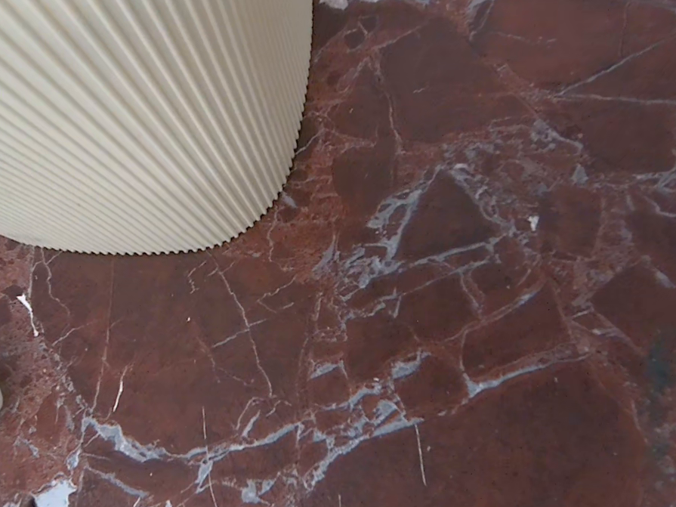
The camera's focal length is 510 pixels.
> I'd like the distance from the camera to the spot at pixel (276, 13). (Unit: mm)
About 212 mm.
> I'd like the distance from the camera to the spot at pixel (487, 155). (Unit: mm)
About 254 mm.
> I'd like the distance from the camera to the spot at pixel (10, 261). (Unit: mm)
About 271 mm.
> I'd like the distance from the camera to the spot at pixel (326, 403). (Unit: mm)
About 227 mm.
